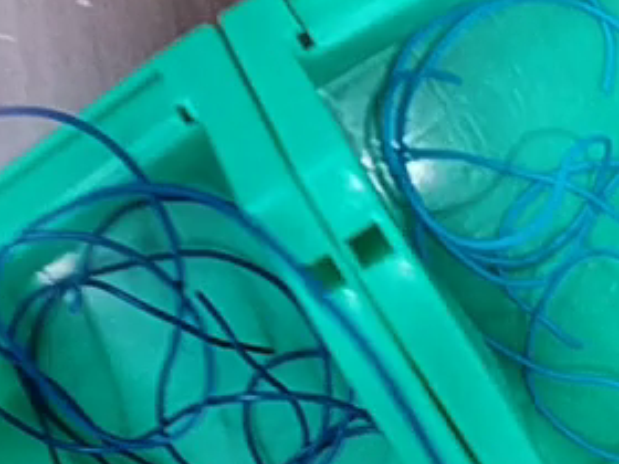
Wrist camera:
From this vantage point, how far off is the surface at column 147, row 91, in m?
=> 0.167 m or so.
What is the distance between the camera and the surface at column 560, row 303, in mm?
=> Looks like 208 mm.
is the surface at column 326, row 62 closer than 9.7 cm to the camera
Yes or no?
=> no
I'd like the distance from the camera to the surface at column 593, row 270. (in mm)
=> I'd say 207 mm.
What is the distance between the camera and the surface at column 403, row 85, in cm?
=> It's roughly 19.9 cm from the lens.
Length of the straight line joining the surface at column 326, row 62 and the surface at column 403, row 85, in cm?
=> Straight line: 3.9 cm.
